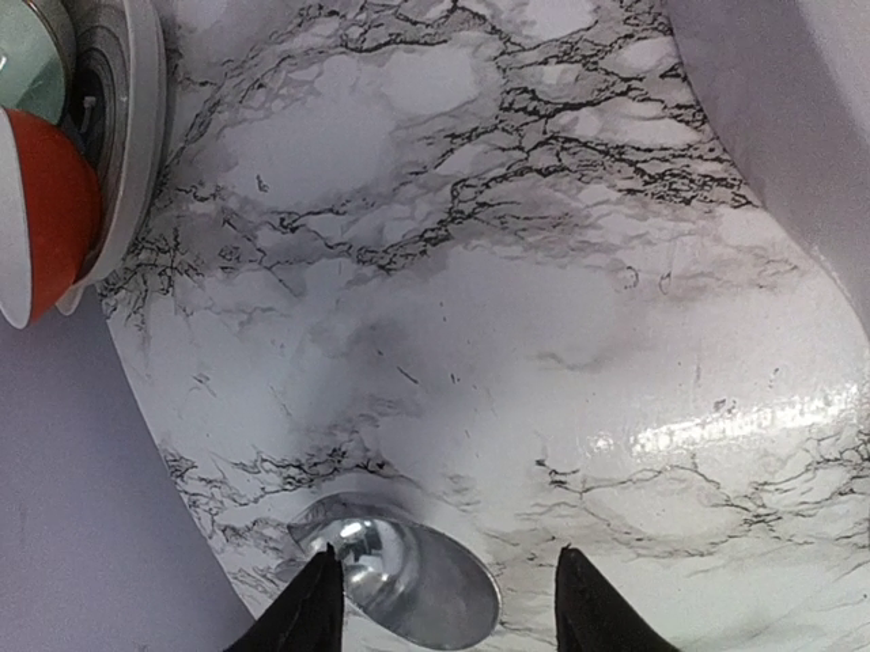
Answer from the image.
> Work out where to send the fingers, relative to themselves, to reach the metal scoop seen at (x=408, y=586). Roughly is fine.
left 17 millimeters, down 96 millimeters, forward 61 millimeters
